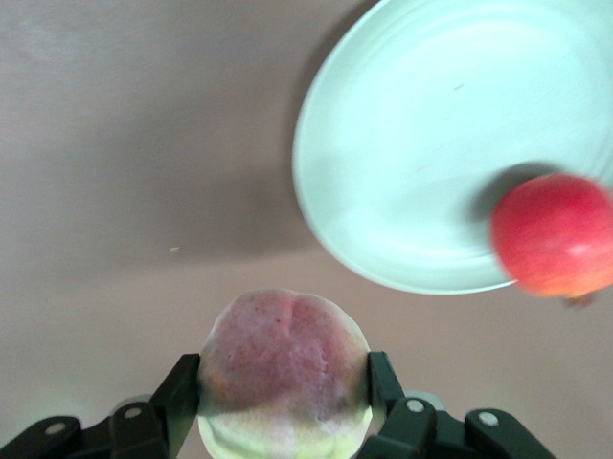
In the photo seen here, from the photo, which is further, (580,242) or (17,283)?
(17,283)

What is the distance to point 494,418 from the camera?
100mm

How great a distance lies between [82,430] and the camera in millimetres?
107

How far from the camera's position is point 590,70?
0.709 feet

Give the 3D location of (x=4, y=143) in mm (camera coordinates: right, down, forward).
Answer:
(-227, -65, 274)

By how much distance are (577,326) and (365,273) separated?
0.228 metres

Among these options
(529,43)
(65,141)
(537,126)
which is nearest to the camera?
(529,43)

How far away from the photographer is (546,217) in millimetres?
219

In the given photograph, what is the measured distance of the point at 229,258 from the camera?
32.8 cm

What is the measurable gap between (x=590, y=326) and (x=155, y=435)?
403 millimetres

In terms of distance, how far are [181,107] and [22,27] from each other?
0.101 m

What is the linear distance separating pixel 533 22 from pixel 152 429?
0.261 metres

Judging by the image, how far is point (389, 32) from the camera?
0.684 ft

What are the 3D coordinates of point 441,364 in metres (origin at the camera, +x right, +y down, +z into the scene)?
(0.144, 0.146, 0.402)

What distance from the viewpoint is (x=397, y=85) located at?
229 millimetres

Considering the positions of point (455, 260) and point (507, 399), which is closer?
point (455, 260)

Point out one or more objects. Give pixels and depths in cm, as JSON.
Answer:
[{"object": "red pomegranate-like fruit", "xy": [556, 234], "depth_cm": 21.7}, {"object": "green plate", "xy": [431, 143], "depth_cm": 25.0}]

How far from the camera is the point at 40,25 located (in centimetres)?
22.4
